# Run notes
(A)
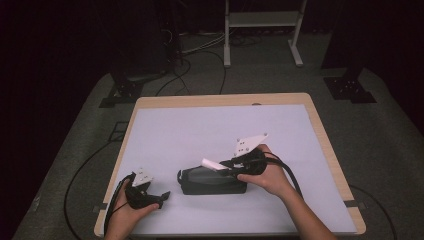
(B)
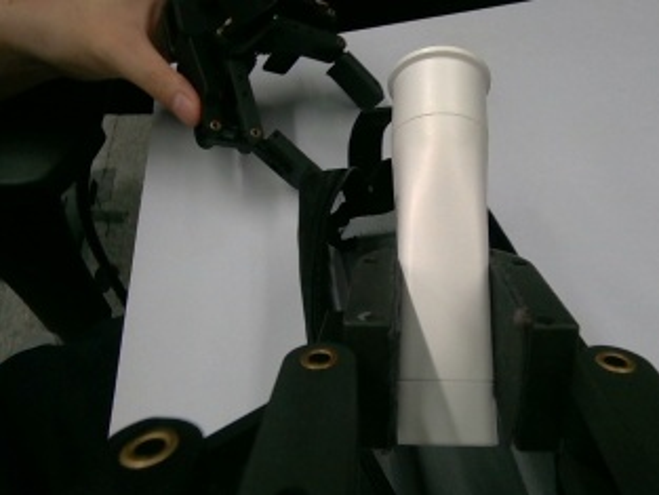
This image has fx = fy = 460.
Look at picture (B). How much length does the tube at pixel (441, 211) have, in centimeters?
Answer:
9 centimetres.
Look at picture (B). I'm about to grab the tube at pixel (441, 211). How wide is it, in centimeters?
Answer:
That'd be about 2 centimetres.
